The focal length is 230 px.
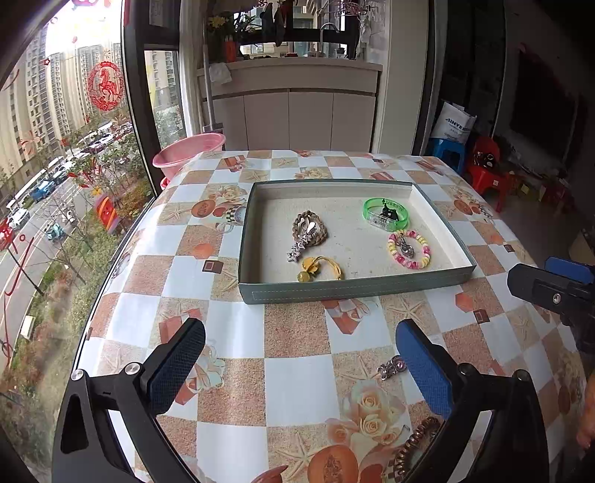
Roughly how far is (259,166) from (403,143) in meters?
1.289

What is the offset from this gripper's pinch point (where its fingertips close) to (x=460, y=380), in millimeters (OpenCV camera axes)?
(57, 10, -73)

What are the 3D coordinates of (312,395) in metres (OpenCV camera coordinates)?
(0.011, 0.124, 0.173)

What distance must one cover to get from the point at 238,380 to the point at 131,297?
0.169 metres

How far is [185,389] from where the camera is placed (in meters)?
0.166

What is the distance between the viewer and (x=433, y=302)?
0.238m

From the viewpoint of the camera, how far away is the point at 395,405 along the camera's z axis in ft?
0.529

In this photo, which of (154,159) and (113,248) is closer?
(113,248)

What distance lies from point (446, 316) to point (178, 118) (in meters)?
1.735

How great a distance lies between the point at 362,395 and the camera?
172mm

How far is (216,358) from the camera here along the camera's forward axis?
19.4 cm

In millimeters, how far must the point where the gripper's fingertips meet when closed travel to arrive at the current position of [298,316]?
106

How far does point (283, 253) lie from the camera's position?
0.291 m

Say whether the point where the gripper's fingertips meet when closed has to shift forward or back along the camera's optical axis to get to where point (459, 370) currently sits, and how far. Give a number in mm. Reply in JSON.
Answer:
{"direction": "back", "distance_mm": 68}

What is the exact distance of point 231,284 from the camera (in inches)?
10.16

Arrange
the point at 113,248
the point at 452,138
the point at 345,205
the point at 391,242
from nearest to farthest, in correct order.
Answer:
the point at 391,242, the point at 345,205, the point at 113,248, the point at 452,138

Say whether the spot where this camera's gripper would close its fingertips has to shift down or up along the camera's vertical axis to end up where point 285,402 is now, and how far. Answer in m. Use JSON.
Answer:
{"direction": "down", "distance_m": 0.094}

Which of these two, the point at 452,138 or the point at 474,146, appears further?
the point at 474,146

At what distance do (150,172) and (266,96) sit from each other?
2.758 ft

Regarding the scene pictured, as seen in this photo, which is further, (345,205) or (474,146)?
(474,146)

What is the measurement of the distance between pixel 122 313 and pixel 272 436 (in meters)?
0.215

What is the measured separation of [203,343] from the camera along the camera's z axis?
0.104 metres

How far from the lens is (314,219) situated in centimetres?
33.5

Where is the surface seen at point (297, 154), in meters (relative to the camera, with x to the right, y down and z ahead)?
(-0.007, -0.253, 0.540)

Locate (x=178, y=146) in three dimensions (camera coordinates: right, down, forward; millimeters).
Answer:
(-674, -596, 1045)

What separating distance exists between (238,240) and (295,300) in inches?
5.03

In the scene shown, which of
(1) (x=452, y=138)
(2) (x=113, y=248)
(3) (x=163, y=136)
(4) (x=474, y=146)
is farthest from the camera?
(4) (x=474, y=146)
